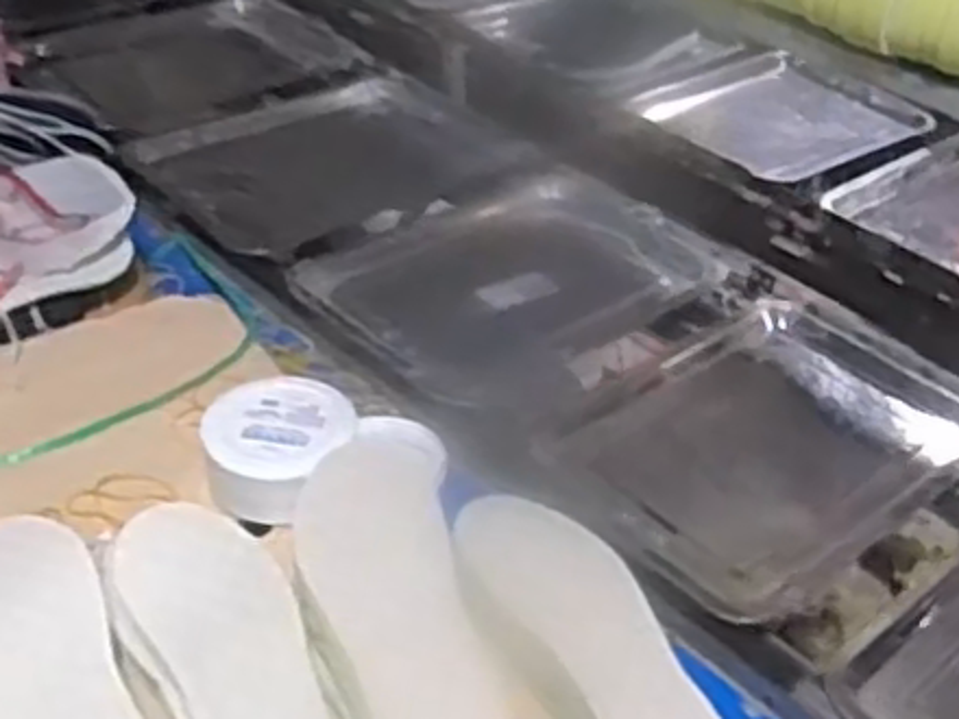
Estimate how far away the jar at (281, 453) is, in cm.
87.6
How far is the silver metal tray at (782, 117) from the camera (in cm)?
159.0
